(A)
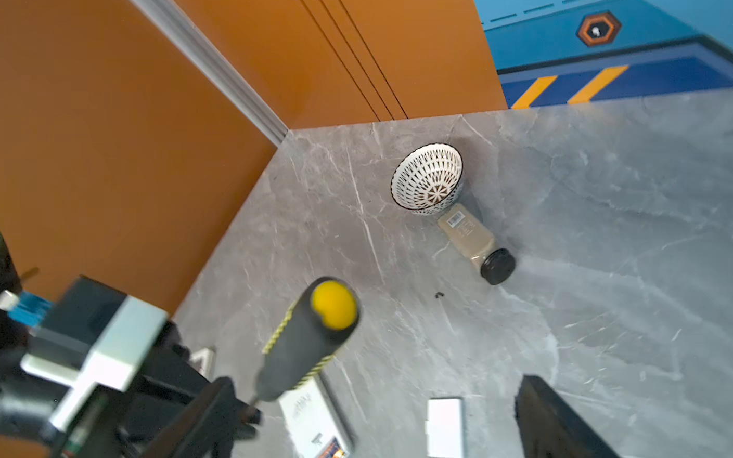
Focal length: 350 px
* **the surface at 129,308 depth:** 19 centimetres
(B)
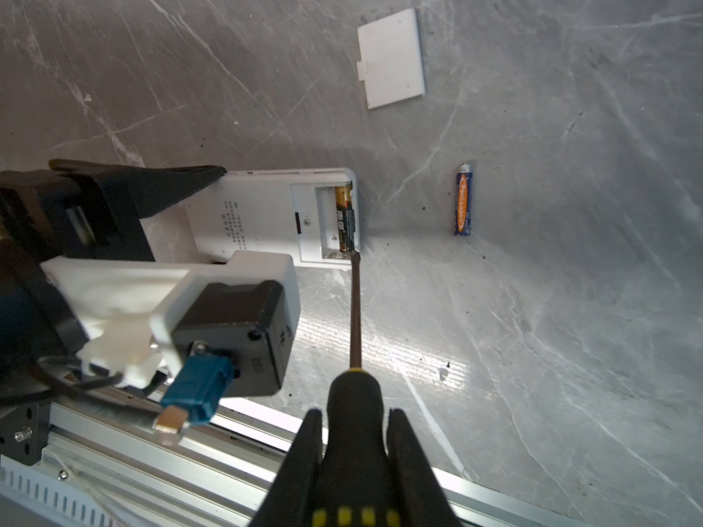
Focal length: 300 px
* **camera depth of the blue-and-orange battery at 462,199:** 19 centimetres
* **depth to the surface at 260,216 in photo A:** 81 centimetres
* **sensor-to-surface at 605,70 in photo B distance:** 17 centimetres
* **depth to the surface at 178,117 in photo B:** 23 centimetres
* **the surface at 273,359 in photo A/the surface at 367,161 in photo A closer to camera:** the surface at 273,359 in photo A
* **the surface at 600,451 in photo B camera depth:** 20 centimetres
